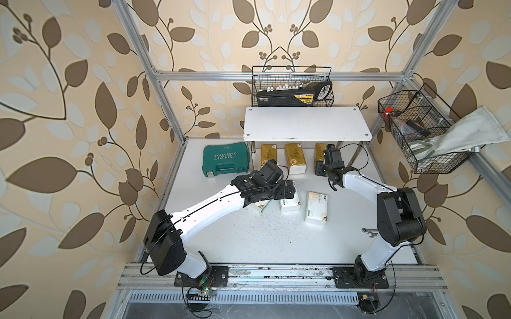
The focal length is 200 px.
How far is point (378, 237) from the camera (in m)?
0.556
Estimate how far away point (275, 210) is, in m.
0.936
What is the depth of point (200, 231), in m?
0.473
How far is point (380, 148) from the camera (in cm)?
118.1
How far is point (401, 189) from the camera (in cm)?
51.0
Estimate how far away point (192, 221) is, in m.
0.448
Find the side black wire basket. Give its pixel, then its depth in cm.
(403, 116), 89.5 cm
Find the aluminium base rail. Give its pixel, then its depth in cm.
(277, 278), 76.7 cm
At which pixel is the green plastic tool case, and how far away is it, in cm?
(219, 159), 106.6 cm
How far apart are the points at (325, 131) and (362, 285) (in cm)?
58.4
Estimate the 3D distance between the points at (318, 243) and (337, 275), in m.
0.133
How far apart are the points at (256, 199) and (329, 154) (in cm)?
36.8
